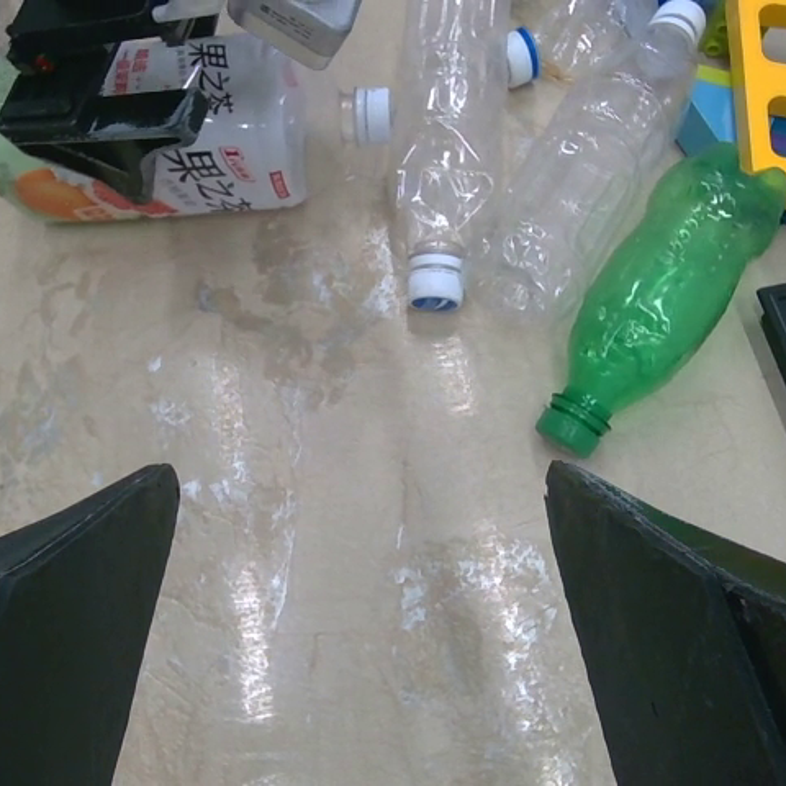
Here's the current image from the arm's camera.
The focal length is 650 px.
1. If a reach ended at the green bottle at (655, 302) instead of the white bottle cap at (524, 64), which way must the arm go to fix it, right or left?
left
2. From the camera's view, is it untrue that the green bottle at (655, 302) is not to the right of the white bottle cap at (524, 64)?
yes
